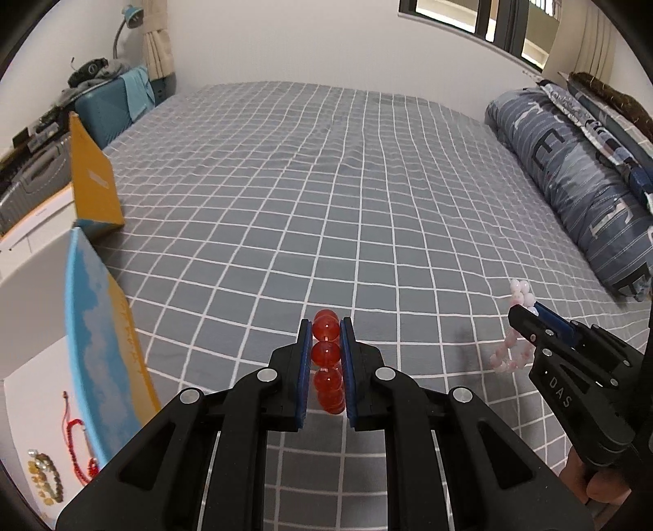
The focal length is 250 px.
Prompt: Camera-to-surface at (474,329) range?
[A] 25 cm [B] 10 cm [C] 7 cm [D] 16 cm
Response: A

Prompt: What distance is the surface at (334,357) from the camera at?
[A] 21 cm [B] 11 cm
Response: B

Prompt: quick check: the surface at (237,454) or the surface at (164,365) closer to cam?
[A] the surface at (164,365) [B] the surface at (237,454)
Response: B

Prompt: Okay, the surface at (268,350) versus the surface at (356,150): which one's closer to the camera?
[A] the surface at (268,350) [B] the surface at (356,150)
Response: A

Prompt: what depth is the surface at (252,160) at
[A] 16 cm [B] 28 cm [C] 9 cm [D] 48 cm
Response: D

